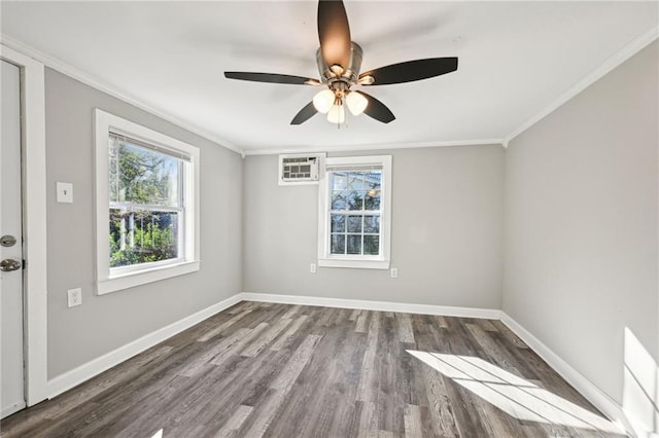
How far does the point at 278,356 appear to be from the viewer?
258cm

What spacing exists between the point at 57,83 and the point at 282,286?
3205 mm

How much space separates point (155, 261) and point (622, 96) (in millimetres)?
3927

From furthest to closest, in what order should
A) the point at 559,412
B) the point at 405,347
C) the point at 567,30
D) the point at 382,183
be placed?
the point at 382,183 → the point at 405,347 → the point at 559,412 → the point at 567,30

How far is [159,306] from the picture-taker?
112 inches

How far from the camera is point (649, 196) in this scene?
157cm

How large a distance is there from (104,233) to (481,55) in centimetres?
301

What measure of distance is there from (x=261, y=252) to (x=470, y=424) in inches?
129

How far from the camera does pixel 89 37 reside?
5.53 ft

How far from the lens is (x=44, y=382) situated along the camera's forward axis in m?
1.91

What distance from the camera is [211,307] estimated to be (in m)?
3.62

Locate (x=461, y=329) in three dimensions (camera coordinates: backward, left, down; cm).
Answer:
(-329, -151, 126)

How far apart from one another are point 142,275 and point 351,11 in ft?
8.74

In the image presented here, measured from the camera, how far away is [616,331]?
179 centimetres

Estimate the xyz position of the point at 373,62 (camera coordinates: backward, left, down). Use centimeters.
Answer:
(-190, -29, -104)

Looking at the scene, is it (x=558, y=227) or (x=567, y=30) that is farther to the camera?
(x=558, y=227)

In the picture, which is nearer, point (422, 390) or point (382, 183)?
point (422, 390)

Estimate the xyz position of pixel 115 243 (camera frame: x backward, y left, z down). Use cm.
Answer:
(-247, 184, 21)

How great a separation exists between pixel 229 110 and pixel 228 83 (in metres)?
0.57

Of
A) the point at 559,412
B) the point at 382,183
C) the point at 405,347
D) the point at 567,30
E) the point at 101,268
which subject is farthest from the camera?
the point at 382,183

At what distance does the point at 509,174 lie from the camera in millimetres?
3477

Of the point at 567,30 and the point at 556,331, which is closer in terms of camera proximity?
the point at 567,30

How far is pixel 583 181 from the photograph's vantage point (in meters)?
2.11
